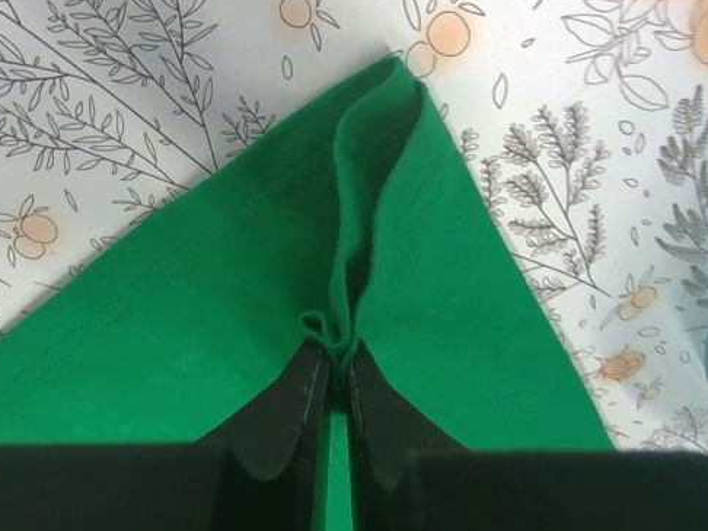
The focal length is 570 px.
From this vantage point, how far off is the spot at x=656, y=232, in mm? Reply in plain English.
The spot at x=656, y=232 appears at a camera distance of 211 millimetres.
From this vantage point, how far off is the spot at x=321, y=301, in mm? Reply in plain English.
The spot at x=321, y=301 appears at a camera distance of 189 millimetres.
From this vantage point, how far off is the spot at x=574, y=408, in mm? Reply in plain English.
The spot at x=574, y=408 appears at a camera distance of 250 millimetres.
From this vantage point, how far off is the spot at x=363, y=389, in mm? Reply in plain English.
The spot at x=363, y=389 appears at a camera distance of 104 millimetres.
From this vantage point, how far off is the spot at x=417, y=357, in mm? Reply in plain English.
The spot at x=417, y=357 appears at a camera distance of 218 millimetres.
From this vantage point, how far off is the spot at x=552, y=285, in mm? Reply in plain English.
The spot at x=552, y=285 appears at a camera distance of 217 millimetres.
